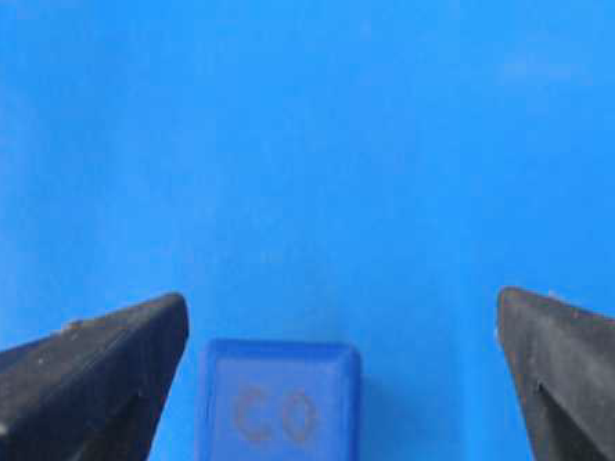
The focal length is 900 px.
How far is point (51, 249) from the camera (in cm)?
27.7
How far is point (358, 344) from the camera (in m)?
0.268
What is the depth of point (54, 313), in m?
0.272
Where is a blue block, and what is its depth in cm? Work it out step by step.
Position in the image: (277, 418)
Opposite edges: (198, 417), (357, 424)
Apparent span = √((357 - 198)² + (424 - 417)²) = 159 px
Physical span ≈ 3.9 cm
Depth = focal length · physical span / apparent span = 900 · 3.9 / 159 = 22.1 cm
